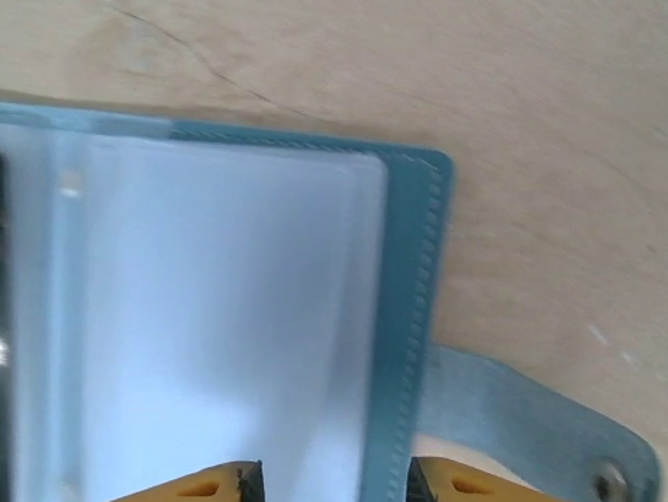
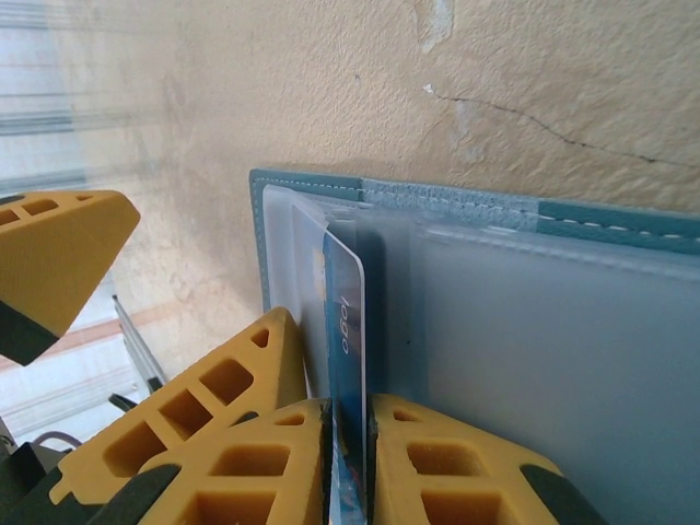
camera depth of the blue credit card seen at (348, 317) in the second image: 88 mm.
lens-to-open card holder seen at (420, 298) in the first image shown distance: 122 mm.
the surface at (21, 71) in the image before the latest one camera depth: 122 mm.
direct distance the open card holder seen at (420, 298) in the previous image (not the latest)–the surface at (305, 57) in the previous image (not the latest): 56 mm.
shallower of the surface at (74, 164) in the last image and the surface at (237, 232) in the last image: The surface at (237, 232) in the last image.
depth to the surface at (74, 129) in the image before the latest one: 118 mm.
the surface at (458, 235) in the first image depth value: 123 mm.
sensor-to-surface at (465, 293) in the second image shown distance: 78 mm.
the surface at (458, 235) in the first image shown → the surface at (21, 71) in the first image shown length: 100 mm.
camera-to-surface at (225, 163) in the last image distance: 163 mm.
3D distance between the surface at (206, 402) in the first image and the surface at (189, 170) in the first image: 51 mm.
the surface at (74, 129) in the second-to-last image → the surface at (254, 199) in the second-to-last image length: 39 mm.
